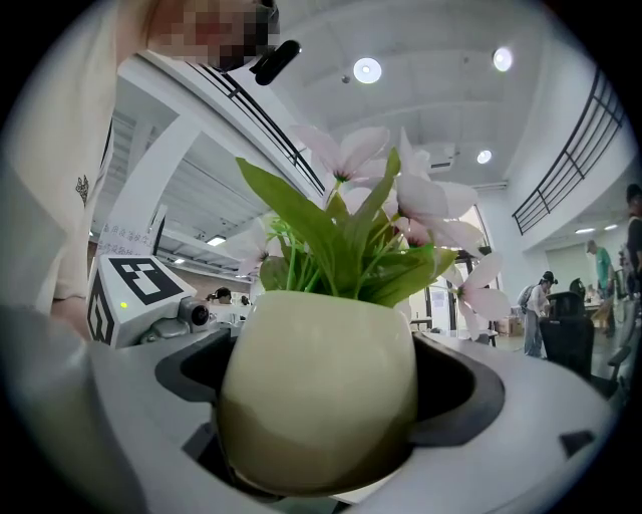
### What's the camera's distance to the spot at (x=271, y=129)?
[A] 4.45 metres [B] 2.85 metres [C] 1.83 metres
C

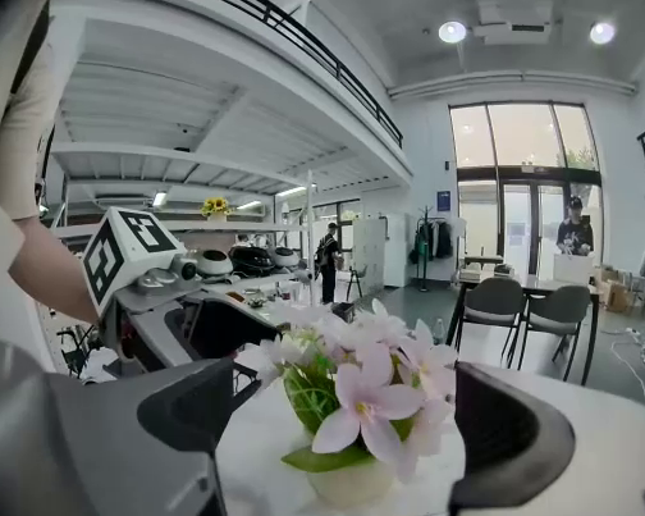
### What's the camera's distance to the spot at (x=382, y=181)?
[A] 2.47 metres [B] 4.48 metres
B

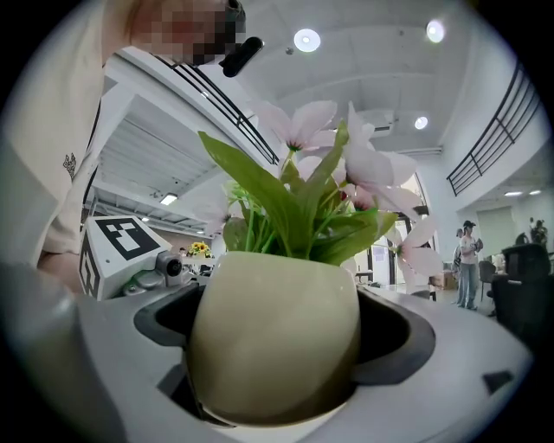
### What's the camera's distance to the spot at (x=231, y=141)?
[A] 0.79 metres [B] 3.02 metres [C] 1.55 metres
C

